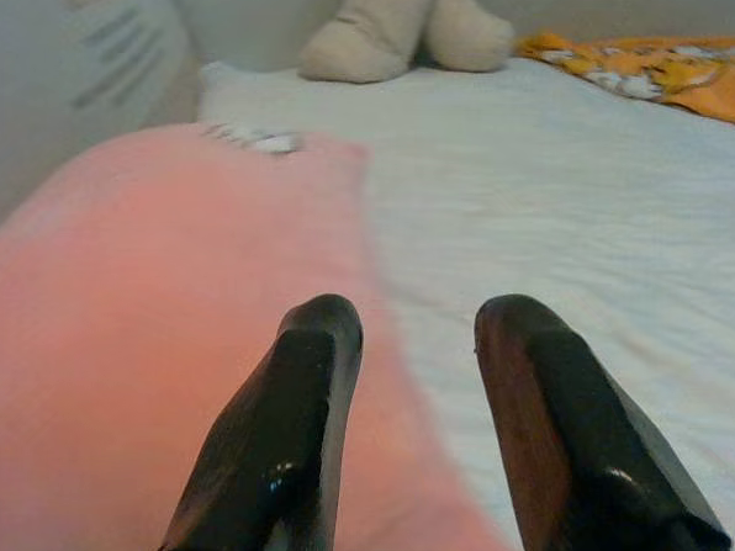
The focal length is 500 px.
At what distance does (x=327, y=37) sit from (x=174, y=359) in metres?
0.94

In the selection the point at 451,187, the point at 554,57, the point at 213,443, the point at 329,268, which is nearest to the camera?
the point at 213,443

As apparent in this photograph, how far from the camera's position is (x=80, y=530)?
181mm

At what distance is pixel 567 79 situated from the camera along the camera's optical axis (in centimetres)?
106.8

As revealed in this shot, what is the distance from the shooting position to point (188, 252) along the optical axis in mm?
267

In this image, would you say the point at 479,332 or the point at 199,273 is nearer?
the point at 479,332

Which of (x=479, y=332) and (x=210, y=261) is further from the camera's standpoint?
(x=210, y=261)

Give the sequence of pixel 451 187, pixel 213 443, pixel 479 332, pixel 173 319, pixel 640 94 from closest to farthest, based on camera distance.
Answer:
pixel 213 443
pixel 479 332
pixel 173 319
pixel 451 187
pixel 640 94

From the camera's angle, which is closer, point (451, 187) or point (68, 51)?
point (68, 51)

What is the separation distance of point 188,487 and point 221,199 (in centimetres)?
27.3

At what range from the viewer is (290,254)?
0.942ft

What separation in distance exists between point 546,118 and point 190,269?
755mm

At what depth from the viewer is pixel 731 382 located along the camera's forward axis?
1.152 ft

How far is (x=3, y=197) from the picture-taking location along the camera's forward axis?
319 mm

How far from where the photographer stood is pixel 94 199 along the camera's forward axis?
29.5 cm

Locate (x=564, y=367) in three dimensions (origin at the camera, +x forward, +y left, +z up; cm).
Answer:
(6.9, -2.7, -1.3)

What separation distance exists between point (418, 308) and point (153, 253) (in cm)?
21.9

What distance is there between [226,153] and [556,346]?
33.4cm

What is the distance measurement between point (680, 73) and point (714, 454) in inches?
34.54

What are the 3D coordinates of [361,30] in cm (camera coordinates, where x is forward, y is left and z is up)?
(100.4, 1.1, 49.4)

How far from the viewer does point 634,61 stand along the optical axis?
1136mm

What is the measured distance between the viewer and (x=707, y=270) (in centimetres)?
46.8

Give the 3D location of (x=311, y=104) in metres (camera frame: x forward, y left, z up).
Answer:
(0.870, 0.098, 0.297)
